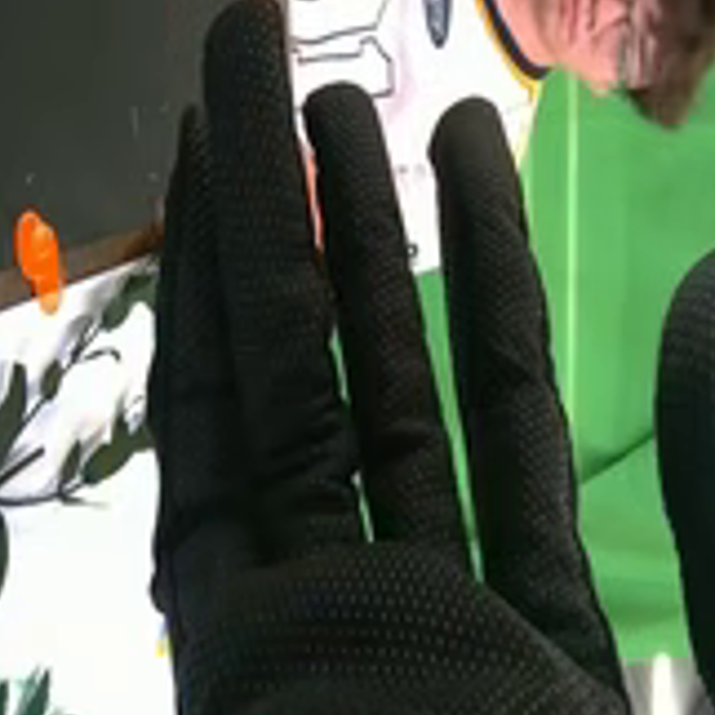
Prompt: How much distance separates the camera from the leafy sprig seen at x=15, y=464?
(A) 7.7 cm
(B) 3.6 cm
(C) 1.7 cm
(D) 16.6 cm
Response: D

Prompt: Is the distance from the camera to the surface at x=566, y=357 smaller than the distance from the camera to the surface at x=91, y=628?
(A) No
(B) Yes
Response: A

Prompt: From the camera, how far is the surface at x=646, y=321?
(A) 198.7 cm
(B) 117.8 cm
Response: B

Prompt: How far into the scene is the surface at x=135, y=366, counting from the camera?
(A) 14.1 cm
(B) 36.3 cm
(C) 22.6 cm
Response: C

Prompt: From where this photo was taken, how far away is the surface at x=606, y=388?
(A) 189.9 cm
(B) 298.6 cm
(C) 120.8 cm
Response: C

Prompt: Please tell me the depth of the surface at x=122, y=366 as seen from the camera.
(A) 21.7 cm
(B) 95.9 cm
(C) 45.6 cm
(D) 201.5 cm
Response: A

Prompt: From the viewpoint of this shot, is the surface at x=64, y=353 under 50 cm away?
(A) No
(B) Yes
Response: B

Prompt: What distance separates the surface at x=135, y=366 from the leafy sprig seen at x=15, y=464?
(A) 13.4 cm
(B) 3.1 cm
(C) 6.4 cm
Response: C

